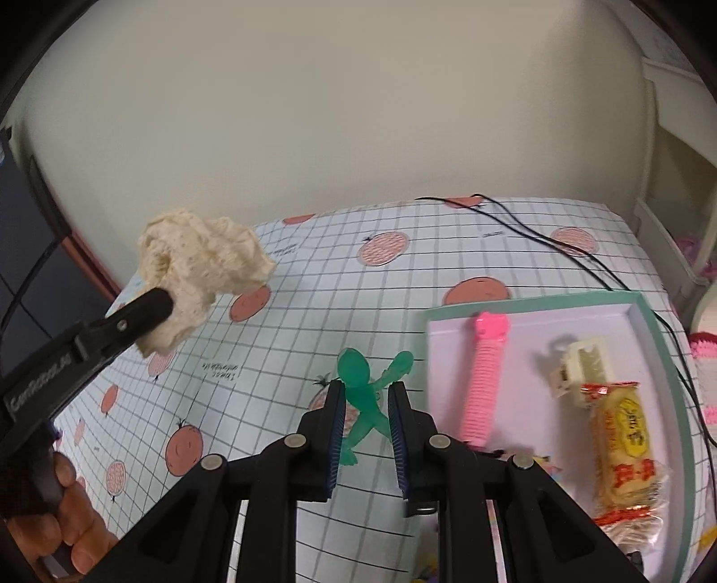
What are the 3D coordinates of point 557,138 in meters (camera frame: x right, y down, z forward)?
(0.305, -0.279, 0.285)

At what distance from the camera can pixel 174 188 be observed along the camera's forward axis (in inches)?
21.24

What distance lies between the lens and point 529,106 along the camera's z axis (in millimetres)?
265

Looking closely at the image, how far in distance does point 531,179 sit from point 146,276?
1.680ft

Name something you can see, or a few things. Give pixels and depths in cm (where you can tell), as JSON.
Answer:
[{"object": "tray", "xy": [663, 358]}, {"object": "pink ribbed toy", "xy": [482, 381], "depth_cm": 18.0}, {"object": "snack packet", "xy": [625, 443]}]

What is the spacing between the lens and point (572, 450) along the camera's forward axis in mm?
142

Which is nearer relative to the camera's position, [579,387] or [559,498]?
[559,498]

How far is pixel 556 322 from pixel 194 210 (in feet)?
2.559

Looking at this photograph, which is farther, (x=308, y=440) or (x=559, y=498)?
(x=308, y=440)

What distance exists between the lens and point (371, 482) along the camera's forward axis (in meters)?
0.180

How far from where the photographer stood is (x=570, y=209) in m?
0.304

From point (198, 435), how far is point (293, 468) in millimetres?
251

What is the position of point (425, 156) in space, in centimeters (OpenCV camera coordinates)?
(10.1, -26.1, 38.9)

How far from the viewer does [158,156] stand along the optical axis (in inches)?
18.35

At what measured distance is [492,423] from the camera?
0.590ft

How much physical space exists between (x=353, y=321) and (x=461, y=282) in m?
0.122

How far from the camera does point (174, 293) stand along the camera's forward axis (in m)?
0.122

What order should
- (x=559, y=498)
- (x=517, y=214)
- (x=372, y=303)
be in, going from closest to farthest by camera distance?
(x=559, y=498) → (x=372, y=303) → (x=517, y=214)
